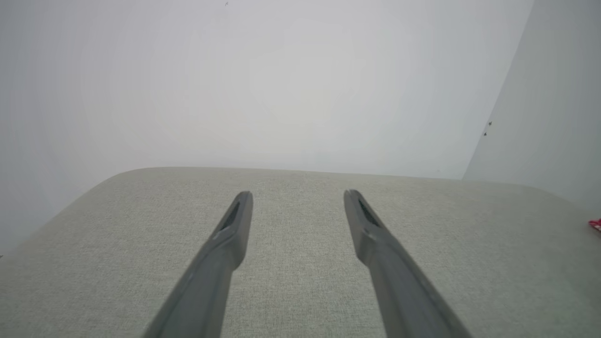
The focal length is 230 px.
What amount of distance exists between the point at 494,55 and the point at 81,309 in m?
1.041

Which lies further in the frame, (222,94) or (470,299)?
(222,94)

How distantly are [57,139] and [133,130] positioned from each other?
222 millimetres

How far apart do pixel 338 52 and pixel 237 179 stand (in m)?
0.434

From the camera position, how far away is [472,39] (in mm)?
645

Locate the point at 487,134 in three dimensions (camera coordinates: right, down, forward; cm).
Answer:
(66.0, -10.0, 78.9)

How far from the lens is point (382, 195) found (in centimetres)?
45.2

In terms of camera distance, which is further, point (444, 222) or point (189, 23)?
point (189, 23)

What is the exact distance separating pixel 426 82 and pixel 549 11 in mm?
365

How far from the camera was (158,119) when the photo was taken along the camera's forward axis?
65.5 cm

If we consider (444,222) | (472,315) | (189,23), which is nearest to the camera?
(472,315)

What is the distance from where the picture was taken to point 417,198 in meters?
0.453

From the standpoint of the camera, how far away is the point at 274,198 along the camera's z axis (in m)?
0.414

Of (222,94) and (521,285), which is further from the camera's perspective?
(222,94)

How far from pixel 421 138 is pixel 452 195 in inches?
13.29

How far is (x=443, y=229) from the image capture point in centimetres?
36.4

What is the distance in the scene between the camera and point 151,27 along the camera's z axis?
0.551 meters

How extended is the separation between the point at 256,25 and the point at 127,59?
0.340 m

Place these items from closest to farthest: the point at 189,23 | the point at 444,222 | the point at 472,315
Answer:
the point at 472,315 → the point at 444,222 → the point at 189,23

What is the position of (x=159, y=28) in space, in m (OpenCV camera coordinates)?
(-0.342, -0.329, 0.554)

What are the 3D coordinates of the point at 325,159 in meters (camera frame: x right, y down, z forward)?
(0.089, -0.008, 0.766)

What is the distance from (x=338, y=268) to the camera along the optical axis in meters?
0.280

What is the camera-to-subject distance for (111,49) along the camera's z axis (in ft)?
1.840
